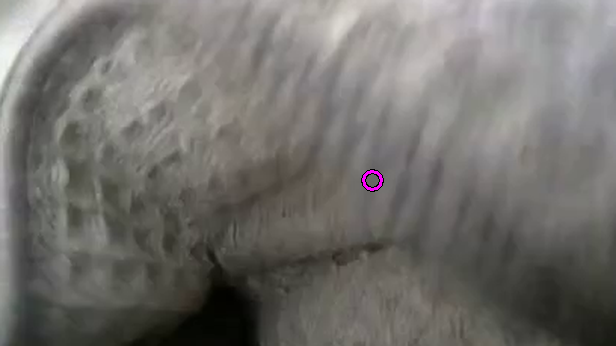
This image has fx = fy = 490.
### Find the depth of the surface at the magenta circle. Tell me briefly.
Maybe 0.067m.

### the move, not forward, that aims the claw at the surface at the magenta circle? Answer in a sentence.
It needs 0.006m right and 0.039m up.

